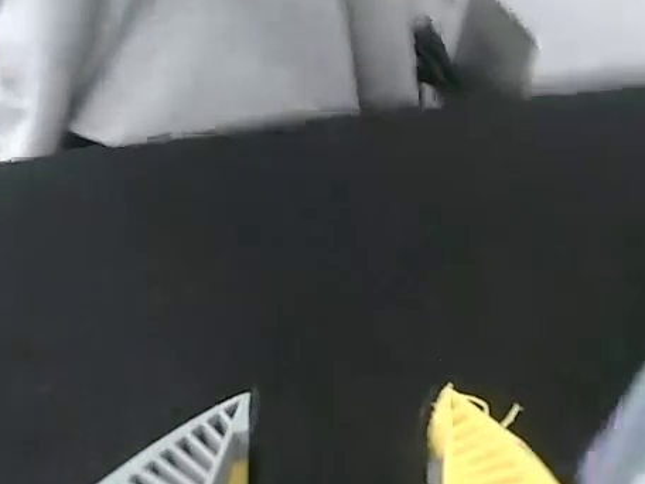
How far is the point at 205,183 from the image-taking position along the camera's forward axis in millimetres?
345

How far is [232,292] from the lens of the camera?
30.4 centimetres

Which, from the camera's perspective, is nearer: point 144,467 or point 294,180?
point 144,467

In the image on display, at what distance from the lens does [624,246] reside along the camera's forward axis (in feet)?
1.03

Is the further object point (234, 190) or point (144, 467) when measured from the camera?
point (234, 190)

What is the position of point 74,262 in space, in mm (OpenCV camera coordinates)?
(-124, 10, 317)

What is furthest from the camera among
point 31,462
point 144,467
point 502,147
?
point 502,147

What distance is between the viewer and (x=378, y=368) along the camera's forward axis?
278 millimetres

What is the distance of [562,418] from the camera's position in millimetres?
263

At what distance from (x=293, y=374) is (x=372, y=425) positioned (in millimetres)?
40

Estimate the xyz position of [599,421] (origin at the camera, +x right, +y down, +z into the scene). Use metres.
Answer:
(0.109, 0.071, 0.262)

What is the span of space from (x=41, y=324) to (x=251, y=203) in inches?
4.65

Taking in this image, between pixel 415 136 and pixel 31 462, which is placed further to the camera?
pixel 415 136

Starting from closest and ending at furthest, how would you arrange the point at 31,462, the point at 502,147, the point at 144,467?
the point at 144,467 → the point at 31,462 → the point at 502,147

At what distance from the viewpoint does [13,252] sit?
1.054 feet

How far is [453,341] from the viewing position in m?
0.28

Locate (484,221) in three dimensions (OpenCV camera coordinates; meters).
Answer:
(0.081, -0.010, 0.325)

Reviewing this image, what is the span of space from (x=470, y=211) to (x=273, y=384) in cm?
13.4

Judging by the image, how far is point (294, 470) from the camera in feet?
0.83

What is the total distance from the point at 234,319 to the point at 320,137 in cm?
12.3

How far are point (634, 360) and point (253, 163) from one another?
207 mm

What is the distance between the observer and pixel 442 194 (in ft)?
1.10

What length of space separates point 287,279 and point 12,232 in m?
0.15
